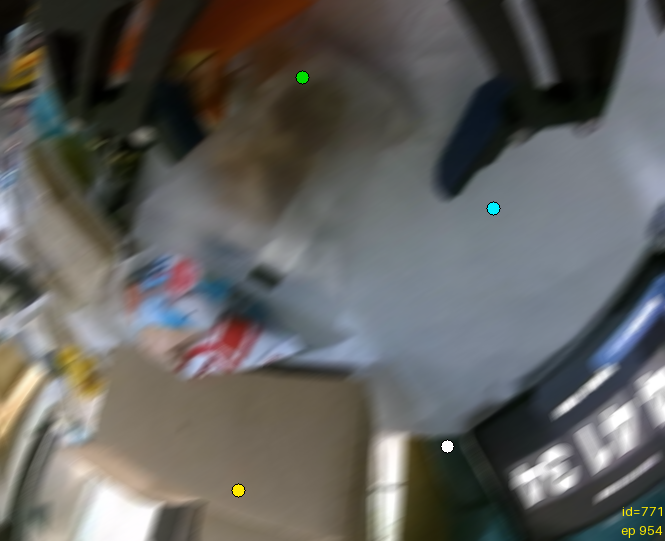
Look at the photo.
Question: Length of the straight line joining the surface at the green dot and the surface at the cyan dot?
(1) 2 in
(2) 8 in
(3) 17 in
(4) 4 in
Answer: (4) 4 in

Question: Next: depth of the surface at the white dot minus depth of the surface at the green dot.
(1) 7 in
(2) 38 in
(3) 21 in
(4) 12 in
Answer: (1) 7 in

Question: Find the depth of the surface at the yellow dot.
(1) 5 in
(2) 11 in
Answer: (1) 5 in

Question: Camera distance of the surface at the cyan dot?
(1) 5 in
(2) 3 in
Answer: (1) 5 in

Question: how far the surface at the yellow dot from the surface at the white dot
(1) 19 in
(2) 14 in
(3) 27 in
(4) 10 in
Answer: (4) 10 in

